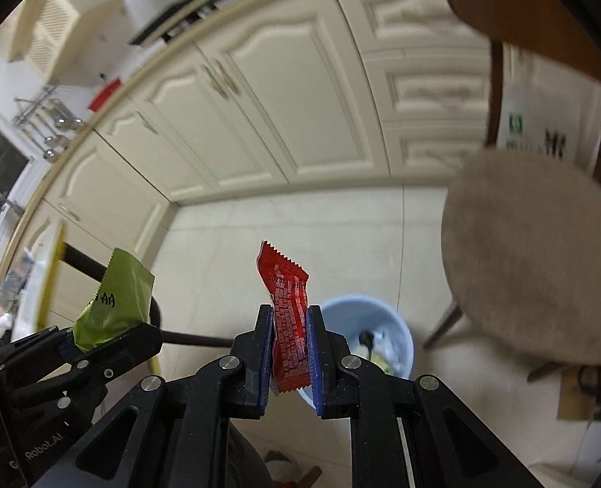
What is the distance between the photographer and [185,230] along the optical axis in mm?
1282

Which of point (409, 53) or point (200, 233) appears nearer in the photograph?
point (409, 53)

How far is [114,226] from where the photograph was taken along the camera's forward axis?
1.039m

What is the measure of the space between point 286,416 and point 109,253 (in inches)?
43.08

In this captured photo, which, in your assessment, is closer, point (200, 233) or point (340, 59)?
point (340, 59)

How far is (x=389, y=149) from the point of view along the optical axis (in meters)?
0.750

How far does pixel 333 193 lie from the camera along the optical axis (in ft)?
3.343

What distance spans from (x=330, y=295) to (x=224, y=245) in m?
0.551

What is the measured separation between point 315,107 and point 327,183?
1.135 feet

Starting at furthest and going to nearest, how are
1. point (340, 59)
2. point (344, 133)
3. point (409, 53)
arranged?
point (344, 133) > point (340, 59) > point (409, 53)

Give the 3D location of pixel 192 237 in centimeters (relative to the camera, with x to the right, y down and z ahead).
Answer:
(-55.1, -3.7, 122.5)

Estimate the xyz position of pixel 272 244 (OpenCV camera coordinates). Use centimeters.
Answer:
(-11.1, 0.1, 100.7)

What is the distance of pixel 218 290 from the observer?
38.93 inches

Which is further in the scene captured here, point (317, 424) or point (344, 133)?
point (344, 133)

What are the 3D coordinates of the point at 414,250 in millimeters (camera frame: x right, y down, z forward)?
(372, 19, 775)

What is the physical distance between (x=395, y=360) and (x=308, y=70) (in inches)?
31.29

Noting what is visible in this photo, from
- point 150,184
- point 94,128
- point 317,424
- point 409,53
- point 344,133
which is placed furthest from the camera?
point 150,184

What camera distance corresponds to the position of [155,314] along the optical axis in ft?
1.418

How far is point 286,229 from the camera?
3.334 ft

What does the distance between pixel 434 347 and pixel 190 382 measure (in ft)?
2.359

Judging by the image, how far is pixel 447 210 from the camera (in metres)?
0.335

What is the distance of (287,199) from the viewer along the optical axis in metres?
1.097

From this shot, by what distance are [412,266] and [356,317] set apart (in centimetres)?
28.4
